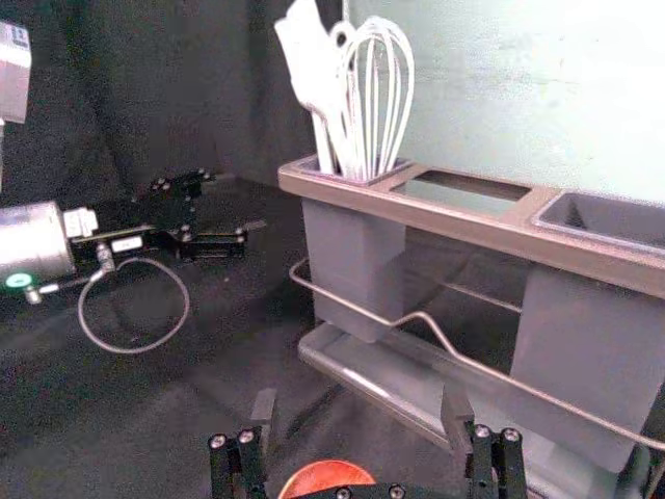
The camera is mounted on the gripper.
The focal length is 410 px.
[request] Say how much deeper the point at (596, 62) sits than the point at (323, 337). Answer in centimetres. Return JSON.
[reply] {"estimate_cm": 25.4}
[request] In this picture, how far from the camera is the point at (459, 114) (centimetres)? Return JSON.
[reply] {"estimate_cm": 76.2}
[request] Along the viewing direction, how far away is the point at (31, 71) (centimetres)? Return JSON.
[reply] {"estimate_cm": 59.4}
